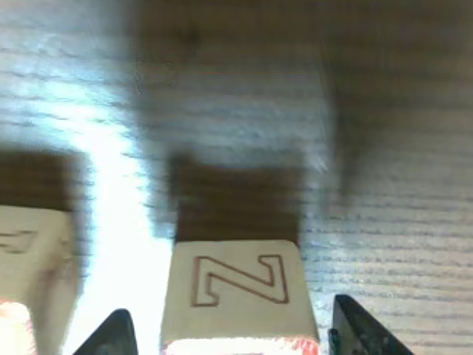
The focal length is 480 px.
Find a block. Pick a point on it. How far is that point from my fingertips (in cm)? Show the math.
Where the fingertips would meet: pixel (218, 342), depth: about 9.5 cm
Block: pixel (240, 333), depth: about 8.6 cm
Ahead = object depth - fingertip depth = 8.6 - 9.5 = -0.9 cm
Right of the fingertips: about 0.4 cm
Down from the fingertips: about -0.5 cm
Total distance = sqrt(ahead^2 + right^2 + down^2) = sqrt((-0.9)^2 + 0.4^2 + (-0.5)^2) = 1.1 cm
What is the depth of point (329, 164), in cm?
10.1
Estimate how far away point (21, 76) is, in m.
0.093
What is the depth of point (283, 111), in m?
0.095
